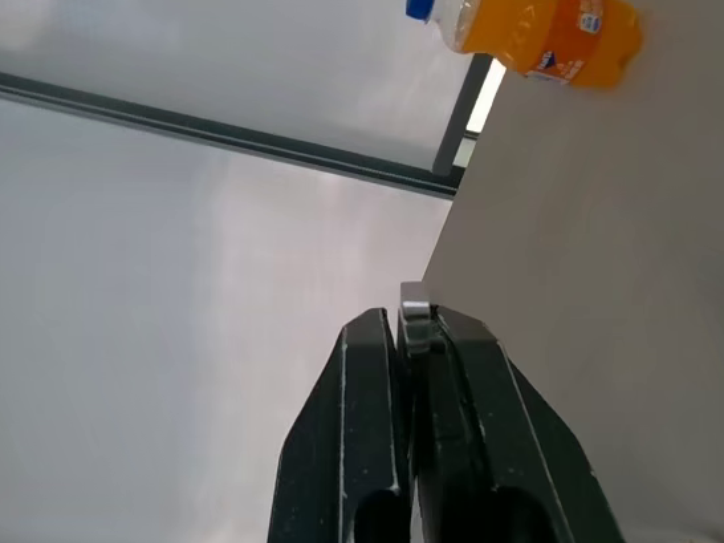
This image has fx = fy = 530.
Of the two, the surface at 428,402 and the surface at 472,92, the farther is the surface at 472,92.
The camera's distance to the surface at 389,376 comes out to seventy-one millimetres.
The 3D distance between the surface at 389,376 and the surface at 120,90 comes to eight hundred eighty-four millimetres.
In camera coordinates, the surface at 120,90 has a depth of eight hundred twelve millimetres.
Of the surface at 334,182 and the surface at 611,69, the one nearer the lens is the surface at 611,69.
